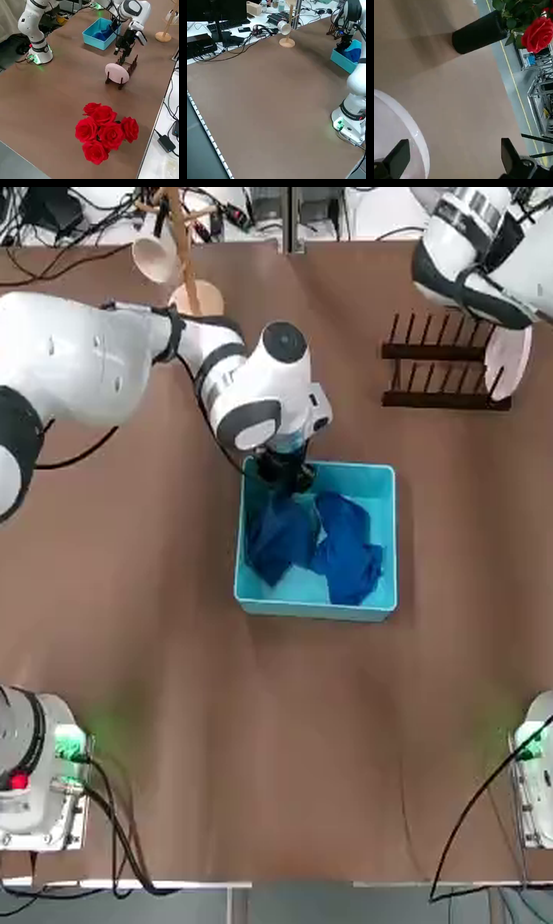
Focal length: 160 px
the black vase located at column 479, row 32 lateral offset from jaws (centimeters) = right: 5
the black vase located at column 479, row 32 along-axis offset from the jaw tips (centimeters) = 38
